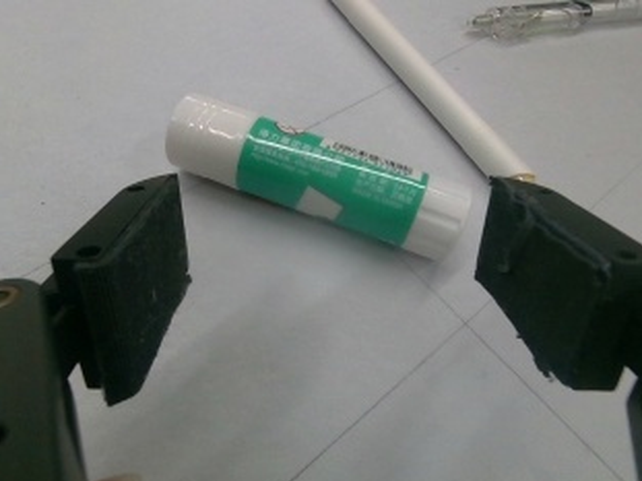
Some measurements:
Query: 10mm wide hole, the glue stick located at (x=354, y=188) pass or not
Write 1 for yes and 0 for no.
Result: 0
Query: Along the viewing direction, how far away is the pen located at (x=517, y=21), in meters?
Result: Its depth is about 0.227m.
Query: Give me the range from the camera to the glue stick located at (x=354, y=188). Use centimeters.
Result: About 13.5cm.
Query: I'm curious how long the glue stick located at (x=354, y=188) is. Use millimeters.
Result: That's around 95mm.
